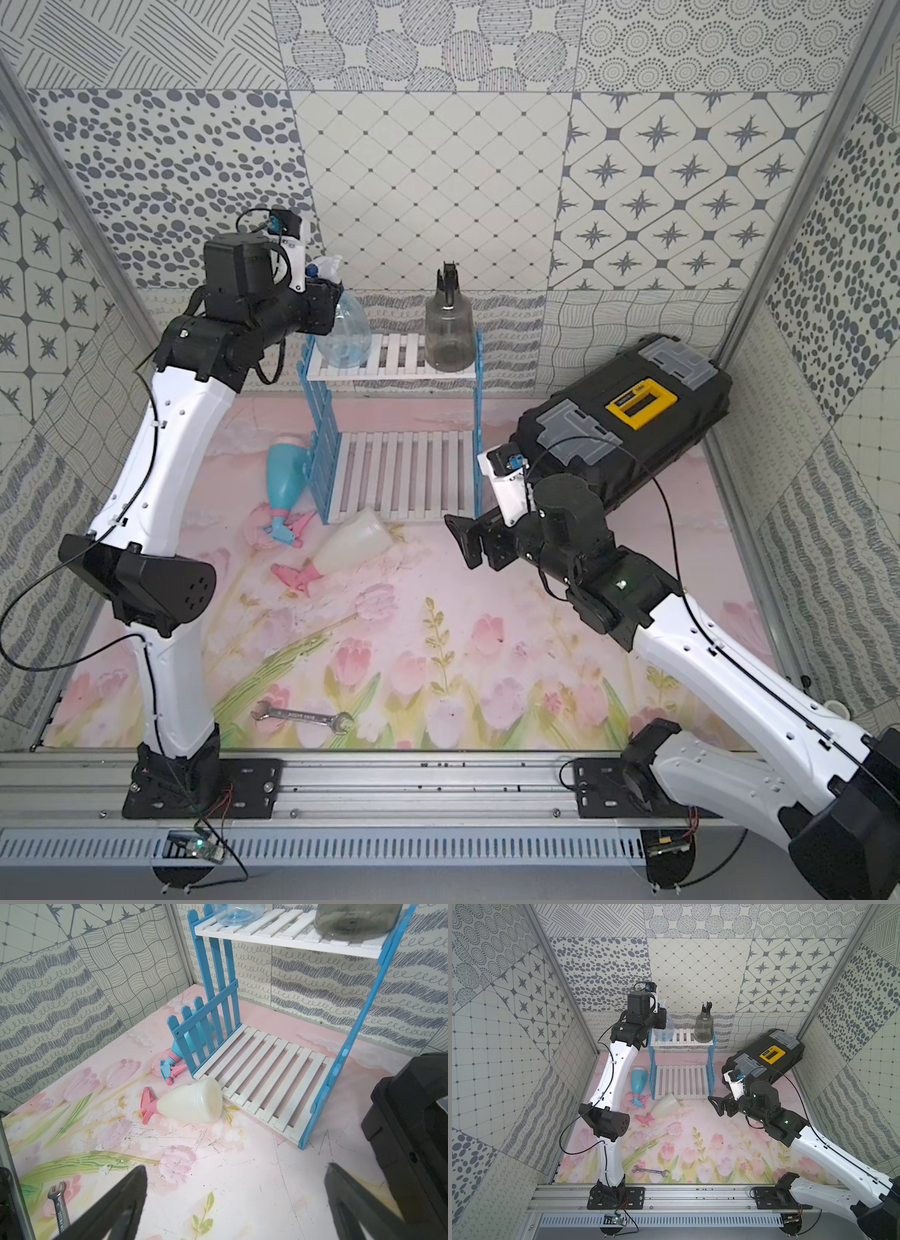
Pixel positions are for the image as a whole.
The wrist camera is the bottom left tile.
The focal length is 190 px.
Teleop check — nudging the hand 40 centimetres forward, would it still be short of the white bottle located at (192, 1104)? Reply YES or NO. NO.
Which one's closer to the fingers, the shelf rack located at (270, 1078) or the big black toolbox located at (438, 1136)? The big black toolbox.
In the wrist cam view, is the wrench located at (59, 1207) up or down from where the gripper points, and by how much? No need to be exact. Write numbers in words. Twenty-seven centimetres down.
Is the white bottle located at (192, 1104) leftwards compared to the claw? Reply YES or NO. YES.
